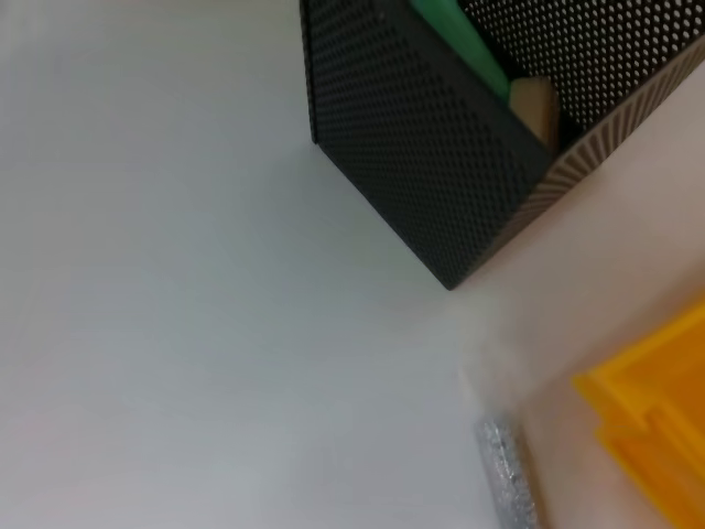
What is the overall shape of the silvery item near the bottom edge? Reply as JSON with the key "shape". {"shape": "long and narrow"}
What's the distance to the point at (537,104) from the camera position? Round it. Roughly 21 cm.
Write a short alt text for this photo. Mesh container and other items on a white surface
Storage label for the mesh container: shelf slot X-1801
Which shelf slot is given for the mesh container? The mesh container goes in shelf slot X-1801.
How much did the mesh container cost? Can't tell from the photo
